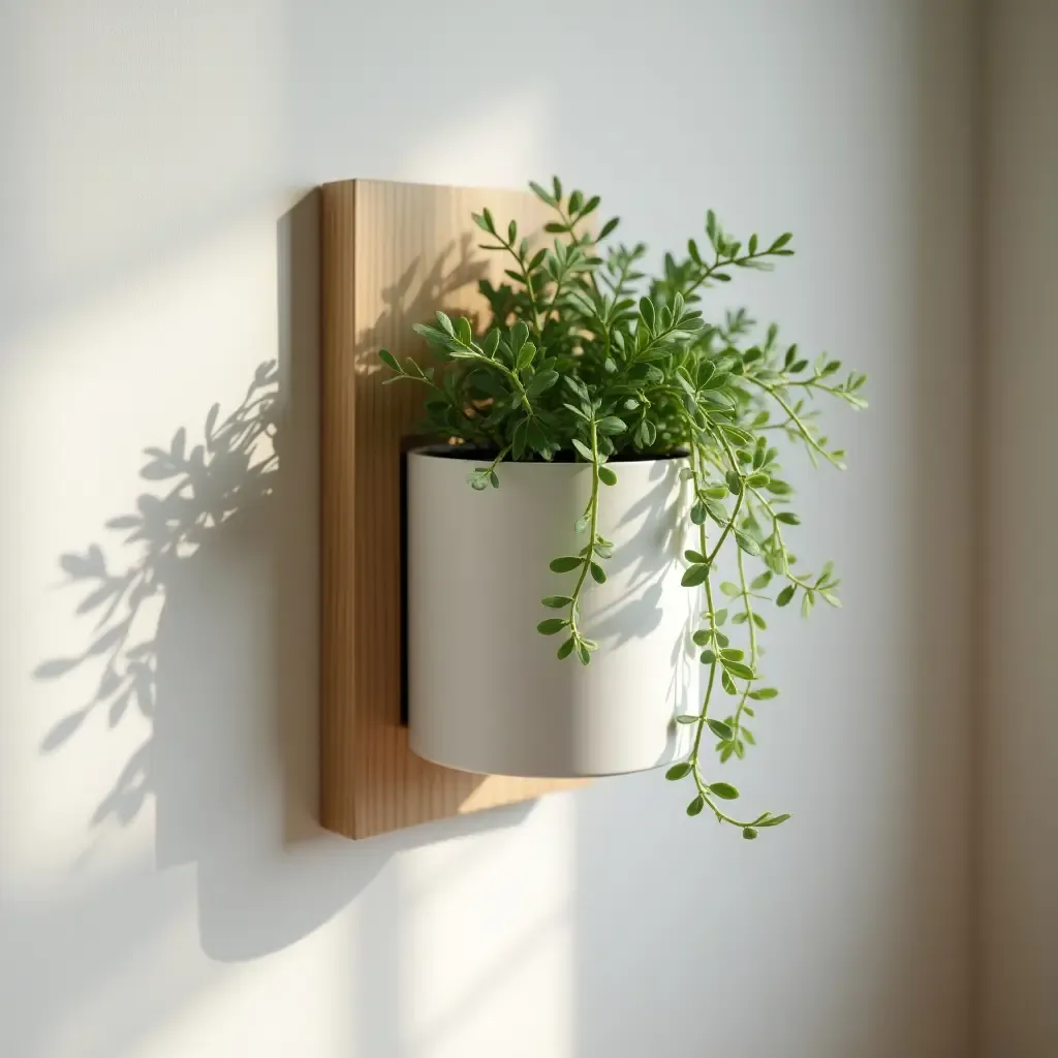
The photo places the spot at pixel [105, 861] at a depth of 85.2 centimetres.
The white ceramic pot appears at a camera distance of 85.3 centimetres.
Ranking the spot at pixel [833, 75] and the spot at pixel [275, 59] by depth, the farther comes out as the spot at pixel [833, 75].
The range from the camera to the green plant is 86.5 centimetres.
